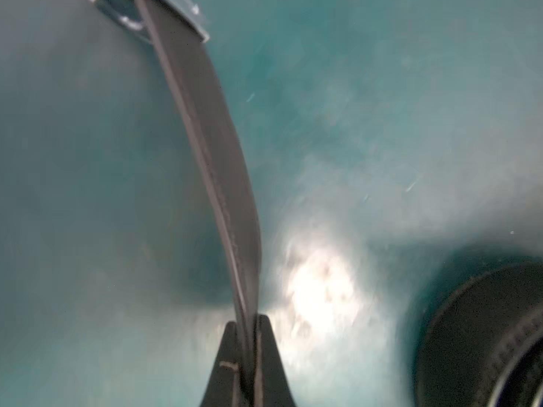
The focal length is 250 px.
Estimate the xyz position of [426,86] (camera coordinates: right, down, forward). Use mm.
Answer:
(70, -50, 124)

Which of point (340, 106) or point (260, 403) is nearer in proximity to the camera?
point (260, 403)

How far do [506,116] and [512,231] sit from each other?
0.051 m

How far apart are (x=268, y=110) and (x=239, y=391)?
101 mm

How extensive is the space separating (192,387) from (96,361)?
5.0cm

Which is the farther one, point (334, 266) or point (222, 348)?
point (334, 266)

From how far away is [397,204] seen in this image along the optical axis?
0.419 ft

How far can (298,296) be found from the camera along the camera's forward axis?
0.126 meters

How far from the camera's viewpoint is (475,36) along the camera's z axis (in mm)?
125

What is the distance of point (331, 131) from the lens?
0.396 ft

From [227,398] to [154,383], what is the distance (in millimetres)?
87

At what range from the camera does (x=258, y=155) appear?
0.385ft

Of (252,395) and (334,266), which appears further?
(334,266)

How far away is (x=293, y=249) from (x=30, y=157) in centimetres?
13.3

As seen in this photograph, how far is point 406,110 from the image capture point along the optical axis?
0.407ft

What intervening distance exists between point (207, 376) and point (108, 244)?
3.15 inches

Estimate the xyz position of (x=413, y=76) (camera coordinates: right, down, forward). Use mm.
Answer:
(64, -55, 123)

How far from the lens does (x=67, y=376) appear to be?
0.376ft

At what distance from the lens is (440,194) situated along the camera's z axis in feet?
0.426

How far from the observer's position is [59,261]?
0.109 metres

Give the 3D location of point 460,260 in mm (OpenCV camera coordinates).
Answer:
(90, 26, 134)
